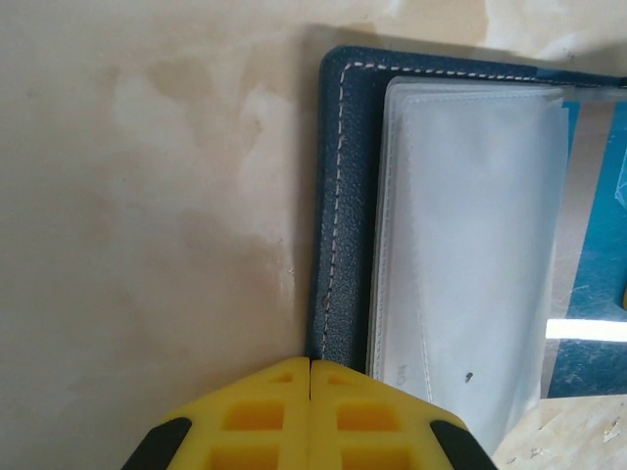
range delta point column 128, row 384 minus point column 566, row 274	-3.7cm.
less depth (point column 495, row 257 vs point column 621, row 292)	Point column 495, row 257.
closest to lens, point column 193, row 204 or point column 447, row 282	Point column 193, row 204.
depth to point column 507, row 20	9.1cm.
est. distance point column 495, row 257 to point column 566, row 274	3.3cm.
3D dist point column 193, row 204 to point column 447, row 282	6.2cm.
